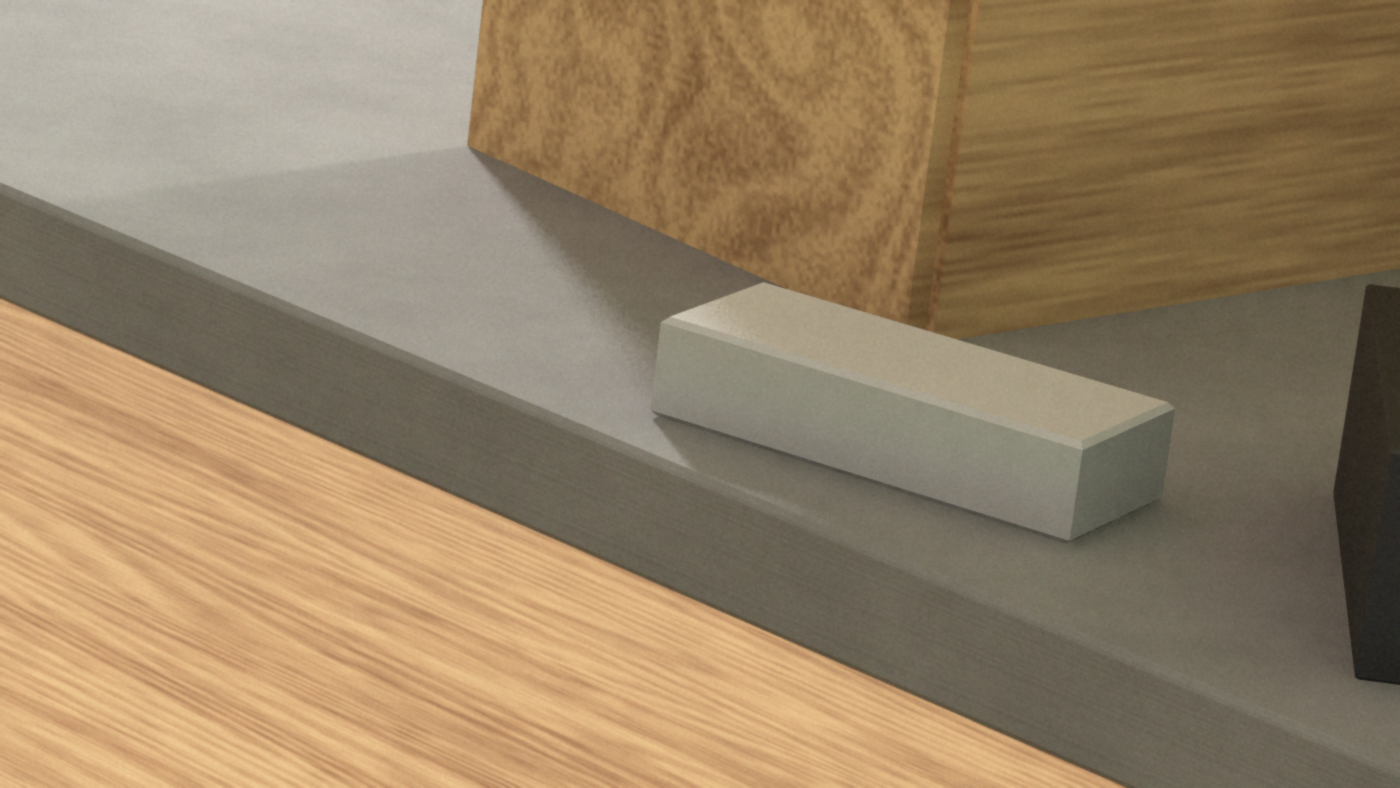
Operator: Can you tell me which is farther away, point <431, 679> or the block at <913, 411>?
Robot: point <431, 679>
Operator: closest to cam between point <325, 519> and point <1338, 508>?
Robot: point <1338, 508>
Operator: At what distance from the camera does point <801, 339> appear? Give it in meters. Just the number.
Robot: 1.38
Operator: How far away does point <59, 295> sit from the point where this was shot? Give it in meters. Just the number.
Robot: 1.50
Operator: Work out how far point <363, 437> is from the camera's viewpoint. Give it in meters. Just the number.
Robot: 1.43
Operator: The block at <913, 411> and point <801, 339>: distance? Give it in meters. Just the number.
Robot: 0.04
